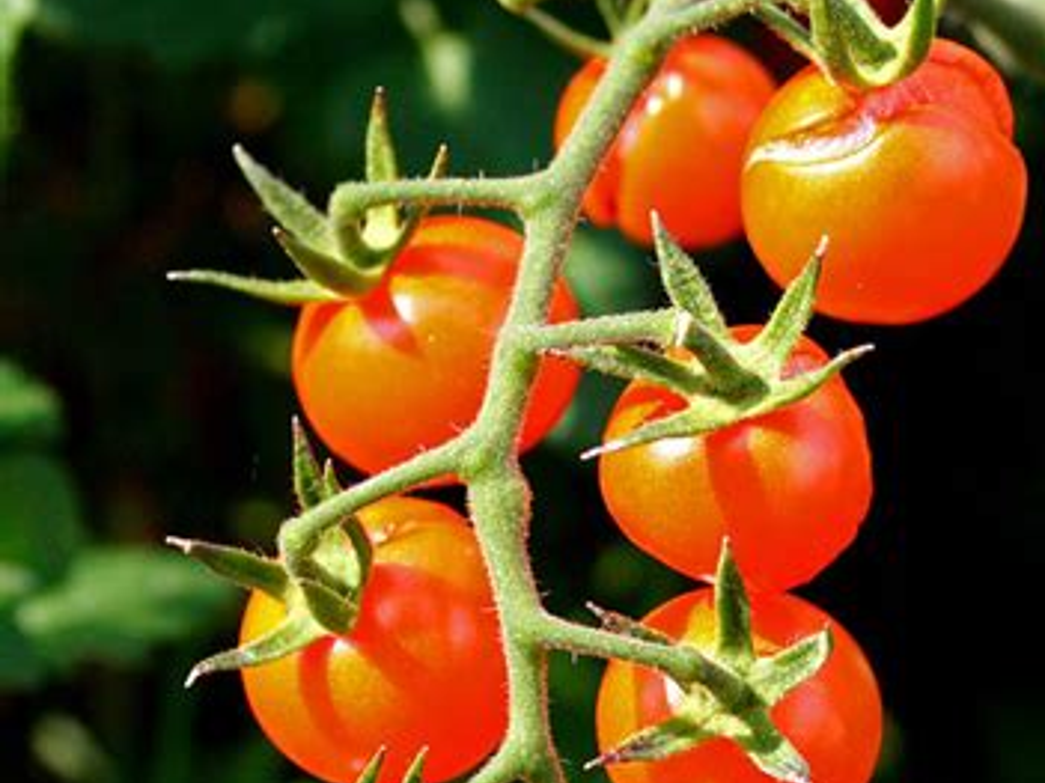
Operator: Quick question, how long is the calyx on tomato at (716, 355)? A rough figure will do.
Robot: Roughly 3 cm.
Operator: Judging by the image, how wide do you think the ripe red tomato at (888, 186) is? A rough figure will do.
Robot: Roughly 3 cm.
